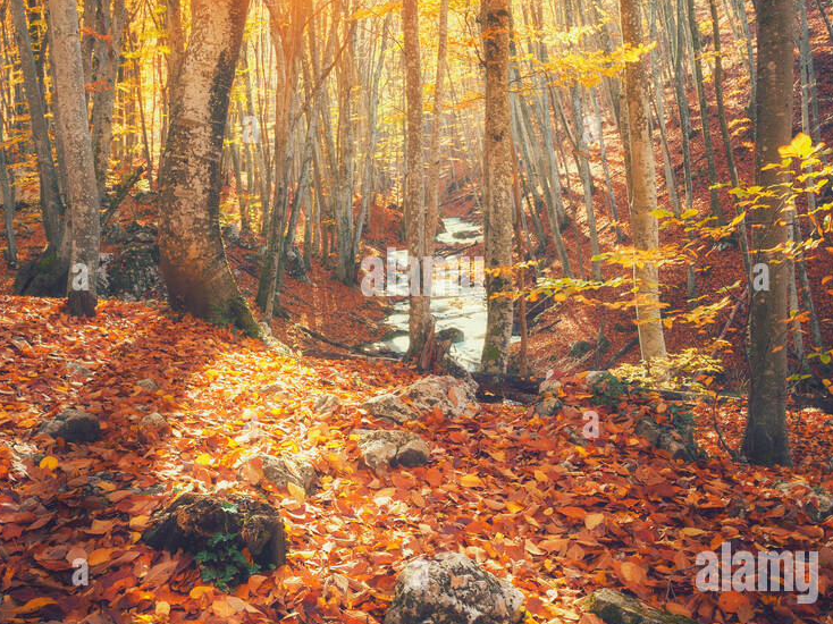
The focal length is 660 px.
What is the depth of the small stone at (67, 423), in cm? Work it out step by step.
Edge pixels: (40, 426), (100, 433)
Physical size ≈ 34.0 cm
Size in the image = √((100 - 40)² + (433 - 426)²) = 60 px
Depth = focal length × physical size / size in the image = 660 × 34.0 / 60 = 374.0 cm
